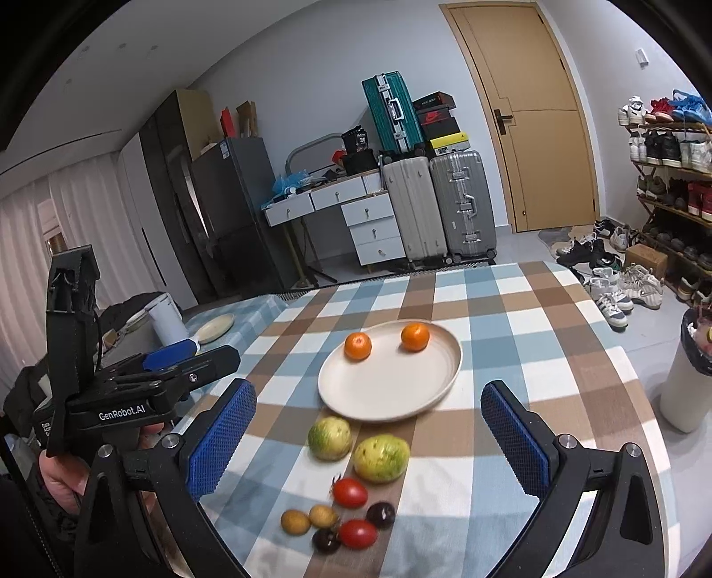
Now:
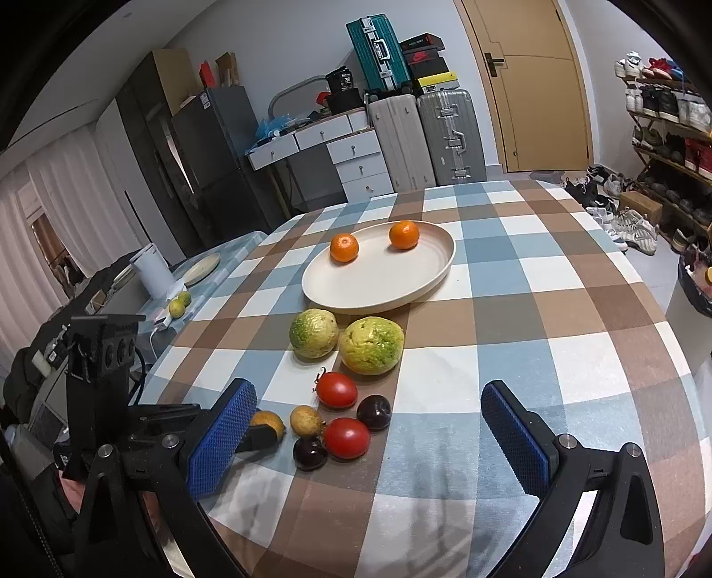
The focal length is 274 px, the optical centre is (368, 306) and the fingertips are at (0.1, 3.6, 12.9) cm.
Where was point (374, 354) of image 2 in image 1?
[383, 469]
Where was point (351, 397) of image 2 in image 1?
[362, 499]
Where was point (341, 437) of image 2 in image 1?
[353, 533]
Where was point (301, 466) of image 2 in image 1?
[318, 550]
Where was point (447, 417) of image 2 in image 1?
[443, 519]
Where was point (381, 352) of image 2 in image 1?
[389, 468]
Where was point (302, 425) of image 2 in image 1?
[320, 521]
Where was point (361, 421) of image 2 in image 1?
[370, 521]
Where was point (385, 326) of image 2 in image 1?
[394, 446]
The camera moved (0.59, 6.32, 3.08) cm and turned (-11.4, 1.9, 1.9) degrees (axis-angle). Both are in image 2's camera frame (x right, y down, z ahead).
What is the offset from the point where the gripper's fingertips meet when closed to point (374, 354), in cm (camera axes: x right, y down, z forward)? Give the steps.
Same point in image 1: (383, 469)
Lens distortion: too large to triangulate
Estimated depth ~ 20.5 cm
Right of the camera = (x - centre x) * depth / focal length = (374 - 368) * 20.5 / 274 = 0.4 cm
Down from the camera = (y - centre y) * depth / focal length = (354 - 306) * 20.5 / 274 = 3.6 cm
From the fingertips = (right, down, depth) - fingertips = (0.4, 3.6, 20.5) - (0.1, 3.6, 12.9) = (0.3, 0.0, 7.6) cm
Between the fingers? no
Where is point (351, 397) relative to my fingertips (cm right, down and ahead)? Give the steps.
Same point in image 1: (362, 499)
Lens distortion: too large to triangulate
Estimated depth ~ 20.6 cm
Right of the camera ~ -1.4 cm
Down from the camera ~ 7.1 cm
From the fingertips = (right, down, depth) - fingertips = (-1.4, 7.1, 20.6) - (0.1, 3.6, 12.9) = (-1.5, 3.5, 7.7) cm
Between the fingers? no
